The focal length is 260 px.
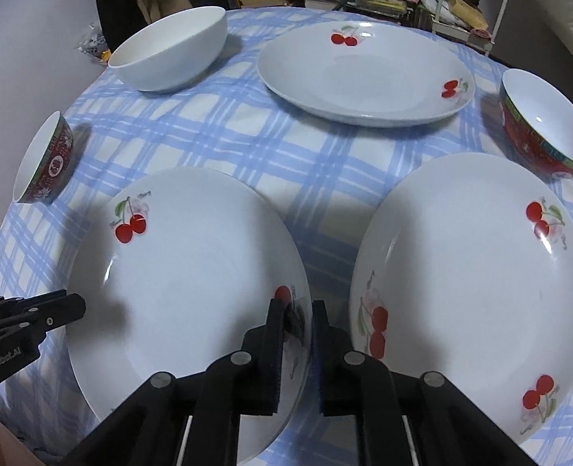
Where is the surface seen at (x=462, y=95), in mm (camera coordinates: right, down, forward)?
(136, -110, 150)

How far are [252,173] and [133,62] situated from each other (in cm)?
16.3

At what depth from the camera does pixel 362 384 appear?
63mm

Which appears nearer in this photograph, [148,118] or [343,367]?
[343,367]

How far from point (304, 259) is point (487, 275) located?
120 mm

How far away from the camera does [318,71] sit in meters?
0.209

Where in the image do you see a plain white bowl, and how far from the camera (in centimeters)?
[169,51], 17.1 centimeters

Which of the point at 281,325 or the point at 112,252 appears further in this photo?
the point at 112,252

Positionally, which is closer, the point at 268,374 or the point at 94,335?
the point at 268,374

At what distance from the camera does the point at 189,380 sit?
0.070 meters

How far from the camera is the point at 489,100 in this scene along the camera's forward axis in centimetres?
18.0

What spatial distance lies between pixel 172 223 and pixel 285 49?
193mm

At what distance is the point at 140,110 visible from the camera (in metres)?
0.228

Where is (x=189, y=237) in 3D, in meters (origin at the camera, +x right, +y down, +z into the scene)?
(-0.063, 0.003, 0.163)

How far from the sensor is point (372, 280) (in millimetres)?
126

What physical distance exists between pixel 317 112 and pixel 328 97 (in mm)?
46

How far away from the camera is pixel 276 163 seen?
176 mm

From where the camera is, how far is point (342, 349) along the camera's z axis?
0.278ft
